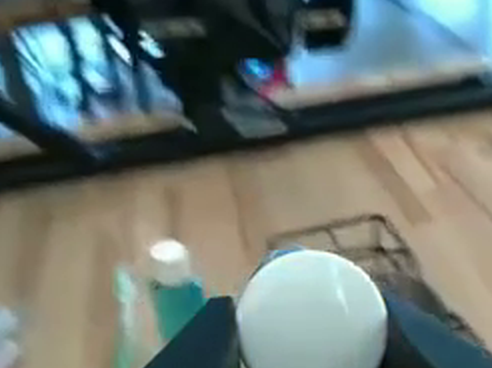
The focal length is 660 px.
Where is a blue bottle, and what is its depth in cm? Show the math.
Location: (175, 285)
Endpoints: (152, 294), (201, 283)
Apparent size = √((201 − 152)² + (294 − 283)²) = 50 px
True size ≈ 3.2 cm
Depth = focal length × true size / apparent size = 660 × 3.2 / 50 = 42.2 cm
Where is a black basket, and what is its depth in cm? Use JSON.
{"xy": [363, 237], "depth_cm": 56.2}
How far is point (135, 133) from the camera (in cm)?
75.6
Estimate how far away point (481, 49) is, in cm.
304.0
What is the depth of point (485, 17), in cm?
341.5
